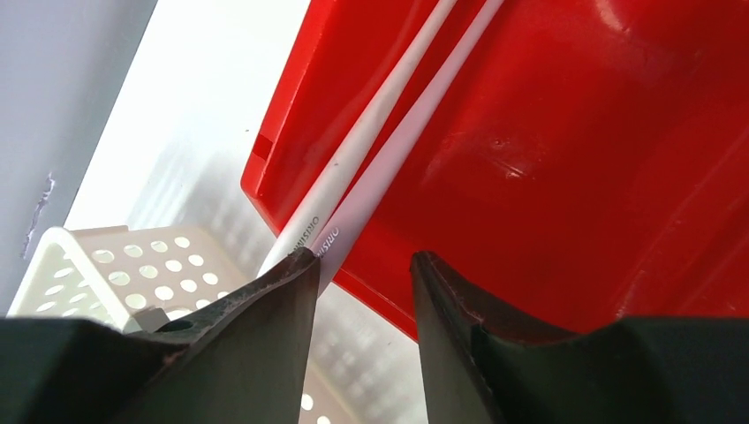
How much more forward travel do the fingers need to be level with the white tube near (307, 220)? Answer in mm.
about 5 mm
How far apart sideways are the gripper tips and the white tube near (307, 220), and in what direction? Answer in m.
left: 0.021 m
